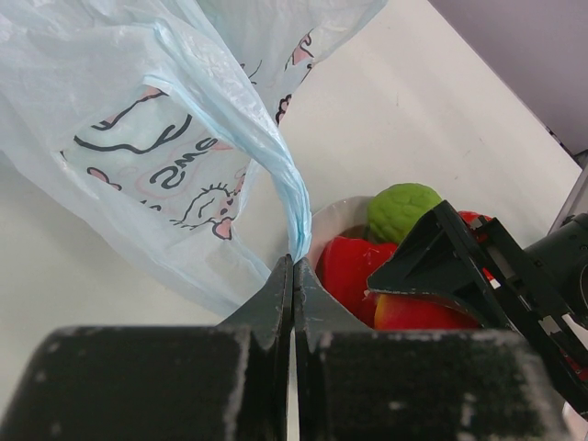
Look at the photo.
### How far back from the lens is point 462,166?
I'd estimate 52.4 centimeters.

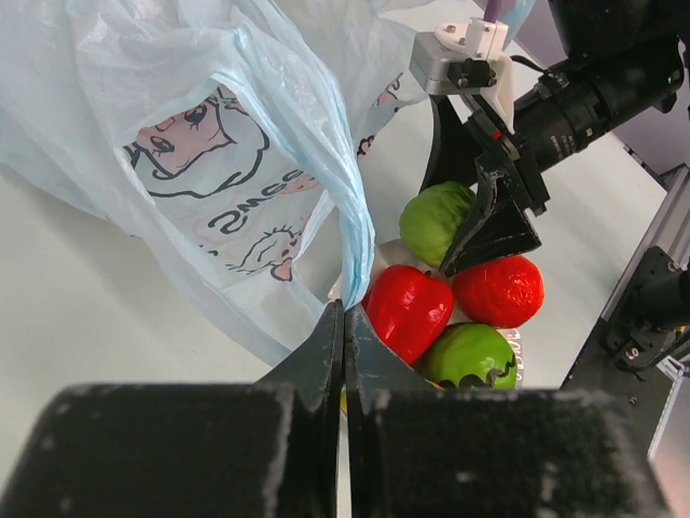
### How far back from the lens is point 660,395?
I'd estimate 49.2 centimeters.

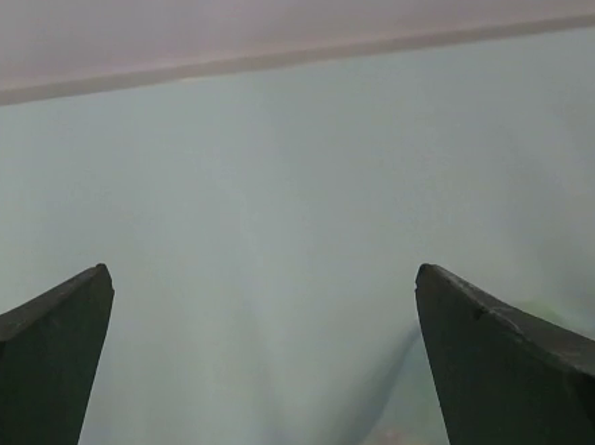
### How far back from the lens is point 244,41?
I'd estimate 58.5 centimeters.

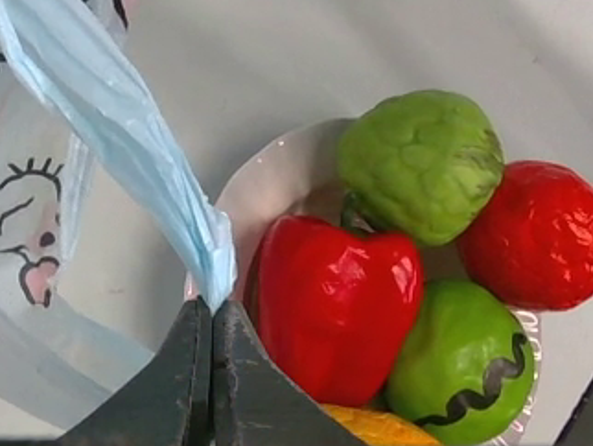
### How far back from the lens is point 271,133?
I'd estimate 40.1 centimeters.

